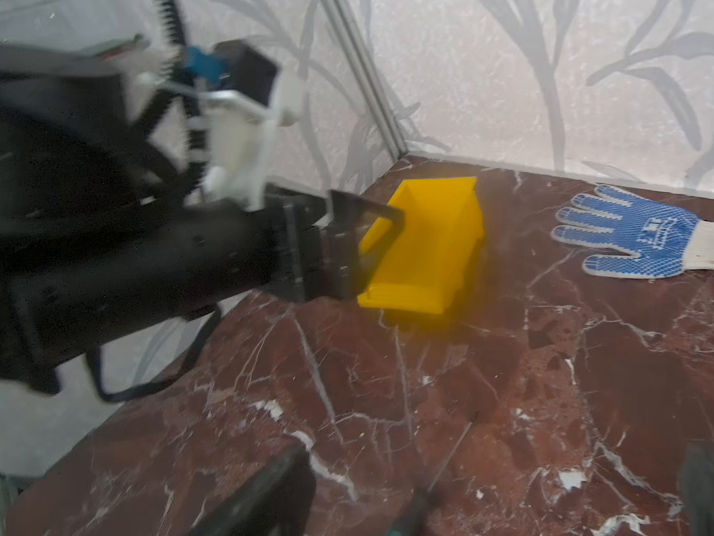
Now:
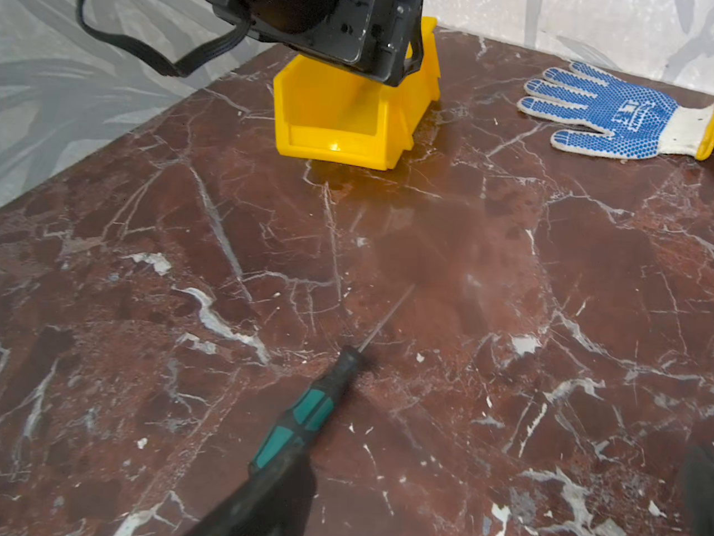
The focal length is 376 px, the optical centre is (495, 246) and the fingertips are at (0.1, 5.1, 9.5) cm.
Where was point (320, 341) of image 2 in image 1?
[397, 479]
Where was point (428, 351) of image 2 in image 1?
[486, 487]
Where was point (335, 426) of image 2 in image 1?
out of view
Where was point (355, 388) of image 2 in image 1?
[426, 526]
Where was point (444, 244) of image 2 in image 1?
[495, 378]
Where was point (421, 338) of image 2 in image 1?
[480, 474]
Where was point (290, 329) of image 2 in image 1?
[373, 468]
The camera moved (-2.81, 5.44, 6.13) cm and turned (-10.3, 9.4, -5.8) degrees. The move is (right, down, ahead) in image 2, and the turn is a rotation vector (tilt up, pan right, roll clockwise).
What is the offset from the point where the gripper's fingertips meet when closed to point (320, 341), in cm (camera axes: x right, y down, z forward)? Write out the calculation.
In image 1: (397, 479)
Lens distortion: small, but non-square pixels can throw off triangulation
Estimated depth ≈ 28.7 cm
Right of the camera ≈ -13.3 cm
Down from the camera ≈ 6.8 cm
Offset = (right, down, depth) - fingertips = (-13.3, 6.8, 28.7) - (0.1, 5.1, 9.5) = (-13.4, 1.7, 19.2) cm
Between the fingers? no
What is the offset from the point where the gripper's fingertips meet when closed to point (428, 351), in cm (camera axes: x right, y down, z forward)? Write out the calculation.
In image 1: (486, 487)
Lens distortion: small, but non-square pixels can throw off triangulation
Estimated depth ≈ 27.9 cm
Right of the camera ≈ -5.0 cm
Down from the camera ≈ 7.2 cm
Offset = (right, down, depth) - fingertips = (-5.0, 7.2, 27.9) - (0.1, 5.1, 9.5) = (-5.1, 2.1, 18.4) cm
Between the fingers? no
